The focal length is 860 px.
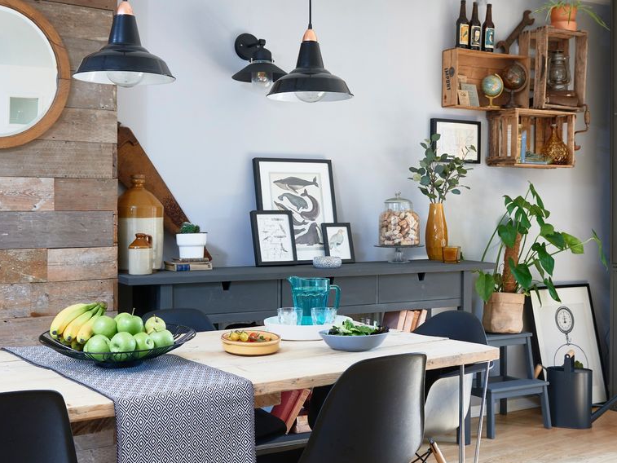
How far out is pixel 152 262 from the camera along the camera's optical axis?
3.82m

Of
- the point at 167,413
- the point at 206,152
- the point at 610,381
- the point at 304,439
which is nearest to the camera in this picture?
the point at 167,413

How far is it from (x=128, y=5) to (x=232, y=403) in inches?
47.2

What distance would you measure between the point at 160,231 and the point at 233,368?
163 cm

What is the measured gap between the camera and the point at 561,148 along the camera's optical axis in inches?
199

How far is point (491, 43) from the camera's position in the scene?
493cm

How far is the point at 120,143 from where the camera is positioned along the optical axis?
3.96 meters

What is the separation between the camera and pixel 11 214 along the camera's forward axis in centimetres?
349

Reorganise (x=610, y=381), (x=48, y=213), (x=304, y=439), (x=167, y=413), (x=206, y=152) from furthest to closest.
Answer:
(x=610, y=381) → (x=206, y=152) → (x=48, y=213) → (x=304, y=439) → (x=167, y=413)

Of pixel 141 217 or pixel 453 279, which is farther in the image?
pixel 453 279

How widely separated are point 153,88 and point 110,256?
2.92ft

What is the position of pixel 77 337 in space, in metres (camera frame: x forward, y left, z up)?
(2.37, 0.63, -0.29)

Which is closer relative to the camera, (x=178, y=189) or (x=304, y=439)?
(x=304, y=439)

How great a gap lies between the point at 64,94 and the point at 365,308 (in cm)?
172

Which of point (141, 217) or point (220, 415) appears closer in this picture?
point (220, 415)

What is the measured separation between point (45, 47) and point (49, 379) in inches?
69.1

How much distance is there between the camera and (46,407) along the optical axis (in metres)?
1.86

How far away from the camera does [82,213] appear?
363 cm

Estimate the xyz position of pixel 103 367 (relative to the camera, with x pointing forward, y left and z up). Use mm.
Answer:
(2376, 558, -371)

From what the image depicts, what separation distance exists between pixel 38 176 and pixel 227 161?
104 centimetres

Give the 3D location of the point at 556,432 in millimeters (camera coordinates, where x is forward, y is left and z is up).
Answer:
(4739, -1384, -1122)

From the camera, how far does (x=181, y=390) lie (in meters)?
2.11

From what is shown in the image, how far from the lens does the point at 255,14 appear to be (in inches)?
172
